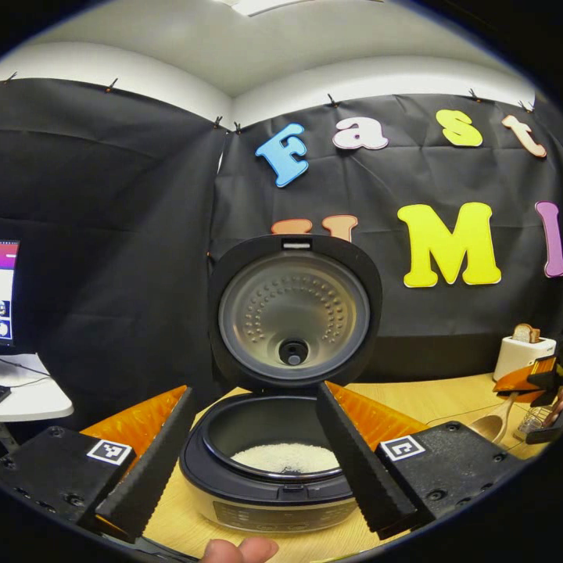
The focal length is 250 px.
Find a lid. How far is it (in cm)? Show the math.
Location: (295, 282)
Edges: (209, 313), (378, 313)
Span in the image = 378 − 209 = 169 px
Real span ≈ 21.7 cm
Depth = focal length × real span ÷ span in the image = 250 × 21.7 ÷ 169 = 32.1 cm
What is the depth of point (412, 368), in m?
0.617
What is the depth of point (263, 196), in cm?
98.4
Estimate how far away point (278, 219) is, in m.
0.932
